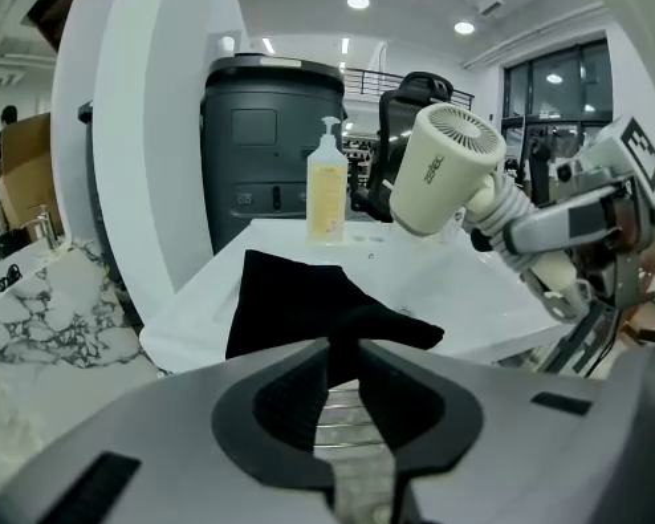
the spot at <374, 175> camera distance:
994 millimetres
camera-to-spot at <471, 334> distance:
234 millimetres
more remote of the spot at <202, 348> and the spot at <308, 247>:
The spot at <308, 247>
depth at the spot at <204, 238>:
639 millimetres
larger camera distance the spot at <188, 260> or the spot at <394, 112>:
The spot at <394, 112>
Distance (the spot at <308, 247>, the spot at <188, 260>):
380 millimetres
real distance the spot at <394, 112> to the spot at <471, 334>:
962 millimetres
